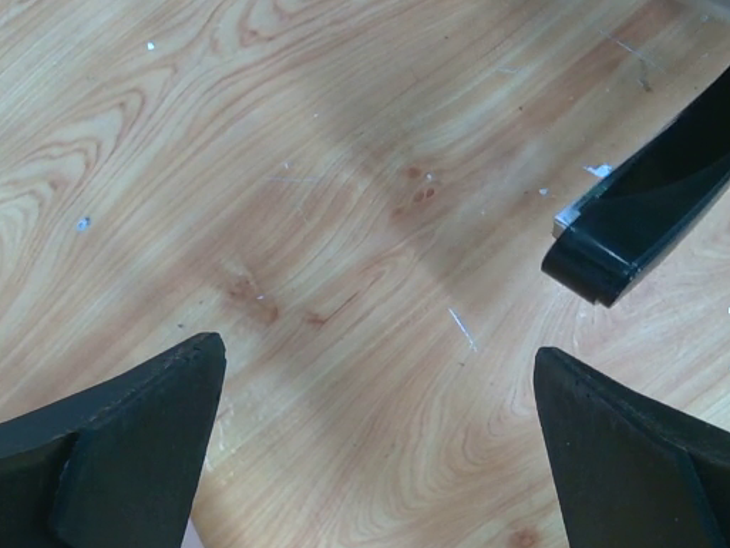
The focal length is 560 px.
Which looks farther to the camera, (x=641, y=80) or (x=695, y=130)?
(x=641, y=80)

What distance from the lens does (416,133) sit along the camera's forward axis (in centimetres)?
24.7

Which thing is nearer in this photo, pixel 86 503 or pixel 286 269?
pixel 86 503

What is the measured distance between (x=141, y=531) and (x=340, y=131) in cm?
18.5

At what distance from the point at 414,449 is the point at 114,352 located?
14.4cm

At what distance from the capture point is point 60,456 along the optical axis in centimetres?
7.6

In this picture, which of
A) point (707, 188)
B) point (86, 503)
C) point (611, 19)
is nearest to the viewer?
point (86, 503)

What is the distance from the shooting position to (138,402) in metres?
0.100

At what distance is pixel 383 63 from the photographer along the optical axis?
0.245m

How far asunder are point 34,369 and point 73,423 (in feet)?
0.651

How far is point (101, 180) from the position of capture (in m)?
0.249

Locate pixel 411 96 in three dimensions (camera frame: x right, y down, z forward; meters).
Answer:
(0.021, -0.078, 0.246)

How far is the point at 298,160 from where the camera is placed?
248 mm

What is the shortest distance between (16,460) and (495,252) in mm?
210

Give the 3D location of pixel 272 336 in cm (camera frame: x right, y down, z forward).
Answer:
(-4.2, 2.8, 25.2)

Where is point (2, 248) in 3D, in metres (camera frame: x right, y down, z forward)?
(-0.163, -0.011, 0.251)

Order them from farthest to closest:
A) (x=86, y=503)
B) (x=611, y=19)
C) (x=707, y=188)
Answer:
1. (x=611, y=19)
2. (x=707, y=188)
3. (x=86, y=503)

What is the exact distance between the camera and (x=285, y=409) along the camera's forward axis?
254mm

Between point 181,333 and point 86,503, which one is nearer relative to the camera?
point 86,503

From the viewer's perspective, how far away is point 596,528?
0.337 ft

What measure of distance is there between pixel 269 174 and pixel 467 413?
0.460 feet

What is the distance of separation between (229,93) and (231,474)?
17.2cm

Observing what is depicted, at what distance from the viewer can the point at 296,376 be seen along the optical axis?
0.253 metres
